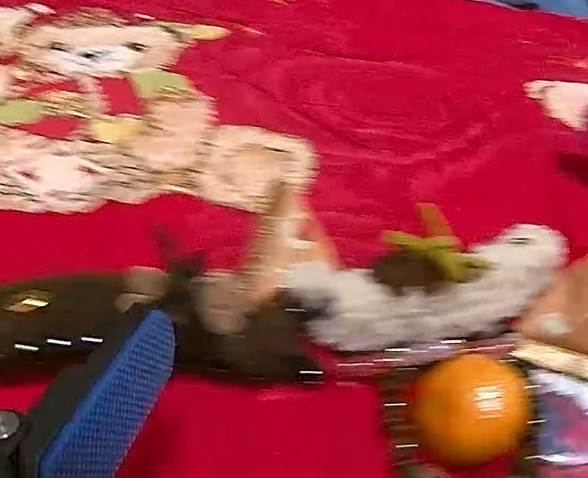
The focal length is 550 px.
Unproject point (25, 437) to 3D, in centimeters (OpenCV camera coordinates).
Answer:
(-4.4, 3.3, 7.7)

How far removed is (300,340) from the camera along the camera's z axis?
196 mm

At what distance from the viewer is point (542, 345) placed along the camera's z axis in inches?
8.14

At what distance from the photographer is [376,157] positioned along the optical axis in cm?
32.6

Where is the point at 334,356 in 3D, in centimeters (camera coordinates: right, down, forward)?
(1.4, 4.3, 20.0)

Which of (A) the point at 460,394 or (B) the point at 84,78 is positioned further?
(B) the point at 84,78

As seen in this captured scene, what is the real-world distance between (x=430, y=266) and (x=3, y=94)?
0.917 ft

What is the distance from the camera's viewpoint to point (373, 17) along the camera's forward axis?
1.693 feet

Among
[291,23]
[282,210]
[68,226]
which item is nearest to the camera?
[282,210]

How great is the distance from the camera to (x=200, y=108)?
0.34 metres

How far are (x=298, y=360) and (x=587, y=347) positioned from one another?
0.377 feet

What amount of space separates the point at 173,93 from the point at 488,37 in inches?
13.91

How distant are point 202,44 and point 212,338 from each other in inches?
12.02

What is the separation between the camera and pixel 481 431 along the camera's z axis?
162 mm

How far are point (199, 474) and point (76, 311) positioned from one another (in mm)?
64

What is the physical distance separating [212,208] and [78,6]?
0.958 feet

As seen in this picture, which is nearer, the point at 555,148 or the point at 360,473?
the point at 360,473

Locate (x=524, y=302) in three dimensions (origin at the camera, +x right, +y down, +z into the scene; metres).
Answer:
(0.094, 0.028, 0.213)

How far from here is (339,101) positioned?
37.6cm

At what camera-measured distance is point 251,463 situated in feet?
0.55

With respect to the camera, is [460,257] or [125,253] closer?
[460,257]

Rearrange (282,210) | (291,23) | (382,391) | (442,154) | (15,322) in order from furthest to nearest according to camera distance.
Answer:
(291,23), (442,154), (282,210), (382,391), (15,322)

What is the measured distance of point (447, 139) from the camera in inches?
13.87
